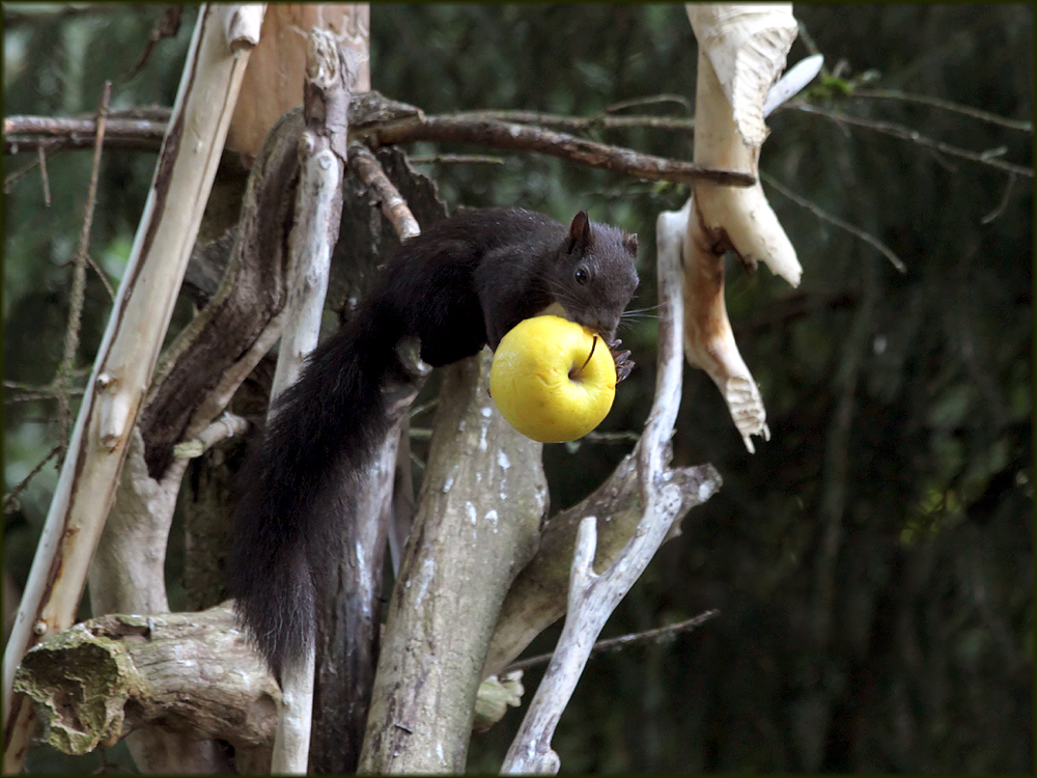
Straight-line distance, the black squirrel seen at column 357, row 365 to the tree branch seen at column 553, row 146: seven inches.
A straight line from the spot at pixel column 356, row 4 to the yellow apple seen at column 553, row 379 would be eighteen inches long.
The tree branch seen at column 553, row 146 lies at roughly thirty-five inches from the camera.
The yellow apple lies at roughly twenty-eight inches from the camera.
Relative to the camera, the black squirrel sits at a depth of thirty-five inches.
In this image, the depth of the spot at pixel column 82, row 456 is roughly thirty-three inches.
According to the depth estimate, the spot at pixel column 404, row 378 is thirty-six inches from the camera.
